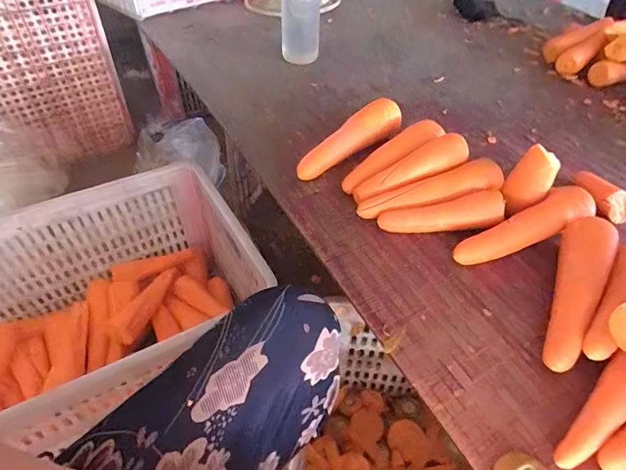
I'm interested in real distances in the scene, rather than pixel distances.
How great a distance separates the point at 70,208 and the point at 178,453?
51.8cm

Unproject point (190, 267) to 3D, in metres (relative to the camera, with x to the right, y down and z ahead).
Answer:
(-0.258, 0.068, 0.862)

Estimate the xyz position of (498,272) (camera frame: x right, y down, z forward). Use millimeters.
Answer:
(236, 47, 523)

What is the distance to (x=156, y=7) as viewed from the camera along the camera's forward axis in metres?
1.094

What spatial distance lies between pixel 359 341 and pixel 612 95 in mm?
749

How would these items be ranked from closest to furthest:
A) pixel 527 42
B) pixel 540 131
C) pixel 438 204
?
pixel 438 204
pixel 540 131
pixel 527 42

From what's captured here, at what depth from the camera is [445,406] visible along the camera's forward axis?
1.361 ft

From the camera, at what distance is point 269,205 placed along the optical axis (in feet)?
3.438

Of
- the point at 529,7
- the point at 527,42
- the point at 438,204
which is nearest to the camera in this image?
the point at 438,204

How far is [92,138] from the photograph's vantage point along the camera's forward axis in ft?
3.885

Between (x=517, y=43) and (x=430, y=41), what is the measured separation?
8.50 inches

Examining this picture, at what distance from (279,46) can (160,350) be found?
0.693 m

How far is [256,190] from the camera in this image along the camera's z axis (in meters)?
1.024

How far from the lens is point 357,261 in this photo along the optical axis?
534 millimetres

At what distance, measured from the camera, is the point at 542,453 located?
15.23 inches

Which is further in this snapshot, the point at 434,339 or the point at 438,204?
the point at 438,204

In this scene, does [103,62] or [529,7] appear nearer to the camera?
[103,62]

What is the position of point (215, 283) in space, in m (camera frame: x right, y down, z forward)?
(-0.206, 0.102, 0.867)

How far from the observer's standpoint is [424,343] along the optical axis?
1.511 feet

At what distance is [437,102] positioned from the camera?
30.95 inches

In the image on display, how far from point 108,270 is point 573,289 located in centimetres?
78.9

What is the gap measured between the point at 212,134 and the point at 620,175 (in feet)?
2.937

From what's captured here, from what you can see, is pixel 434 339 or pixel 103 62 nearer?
pixel 434 339
